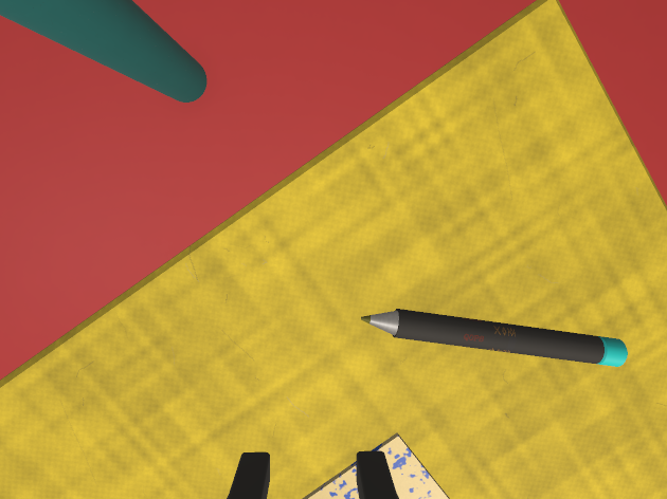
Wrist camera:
Give me the direct distance from the spot at pixel (303, 322) to the pen at (500, 336).
a) 0.030 meters b) 0.142 meters c) 0.065 meters
-> c
Give me the direct distance from the spot at pixel (540, 190) to the spot at pixel (607, 481).
a) 0.236 meters b) 0.116 meters
-> b
Give me the direct distance from the spot at pixel (257, 394) to the spot at pixel (276, 192).
a) 0.121 meters b) 0.070 meters
-> b
Give me the direct distance from the spot at pixel (558, 424) to the spot at pixel (154, 365).
a) 0.146 meters b) 0.090 meters
-> a
Depth-wise, which is further back, the spot at pixel (607, 481) or the spot at pixel (276, 192)?
a) the spot at pixel (276, 192) b) the spot at pixel (607, 481)
-> b
The pen at (500, 336) — depth?
a) 0.073 meters b) 0.150 meters
-> b
